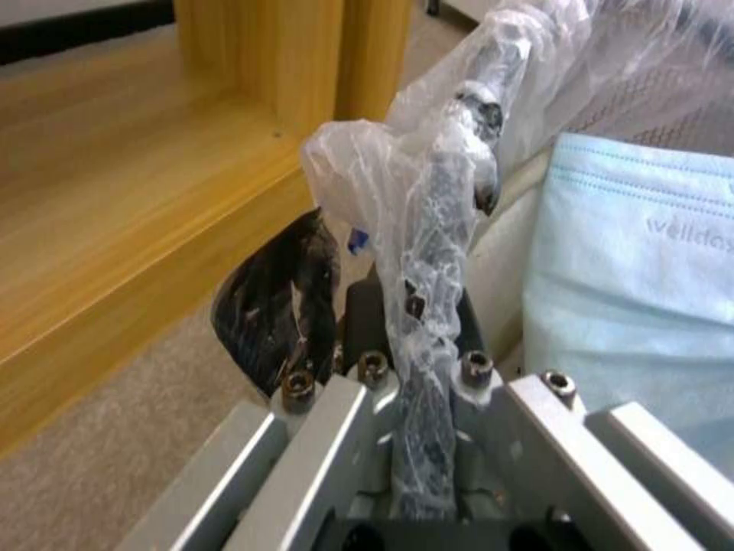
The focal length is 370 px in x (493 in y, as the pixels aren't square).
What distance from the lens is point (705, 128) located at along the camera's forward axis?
15.0cm

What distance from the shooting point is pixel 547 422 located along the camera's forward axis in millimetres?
78

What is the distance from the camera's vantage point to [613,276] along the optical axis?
0.15 metres

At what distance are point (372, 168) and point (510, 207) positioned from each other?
2.96 inches

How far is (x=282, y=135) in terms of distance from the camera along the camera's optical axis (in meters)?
0.59

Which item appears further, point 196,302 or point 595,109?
point 196,302

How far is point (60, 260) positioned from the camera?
0.39 metres

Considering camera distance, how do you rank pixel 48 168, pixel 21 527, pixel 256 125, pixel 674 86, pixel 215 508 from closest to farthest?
pixel 215 508
pixel 674 86
pixel 21 527
pixel 48 168
pixel 256 125

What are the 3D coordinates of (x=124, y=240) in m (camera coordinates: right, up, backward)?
(-0.274, 0.032, -0.422)

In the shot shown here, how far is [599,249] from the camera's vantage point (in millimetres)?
155

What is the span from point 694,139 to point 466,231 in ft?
0.40

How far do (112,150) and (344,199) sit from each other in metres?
0.51

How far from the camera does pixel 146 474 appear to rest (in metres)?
0.38

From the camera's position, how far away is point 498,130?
11.3cm

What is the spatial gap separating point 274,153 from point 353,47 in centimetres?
18.3

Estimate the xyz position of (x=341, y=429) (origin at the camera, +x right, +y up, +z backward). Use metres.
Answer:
(-0.005, -0.024, -0.080)

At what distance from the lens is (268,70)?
61.5 cm

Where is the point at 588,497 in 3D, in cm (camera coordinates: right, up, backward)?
(3.9, -2.9, -6.6)

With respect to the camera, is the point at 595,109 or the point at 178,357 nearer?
the point at 595,109

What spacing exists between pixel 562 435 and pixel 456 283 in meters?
0.04

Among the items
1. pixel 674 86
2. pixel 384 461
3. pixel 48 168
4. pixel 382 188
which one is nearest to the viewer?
pixel 384 461

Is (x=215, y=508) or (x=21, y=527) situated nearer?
(x=215, y=508)
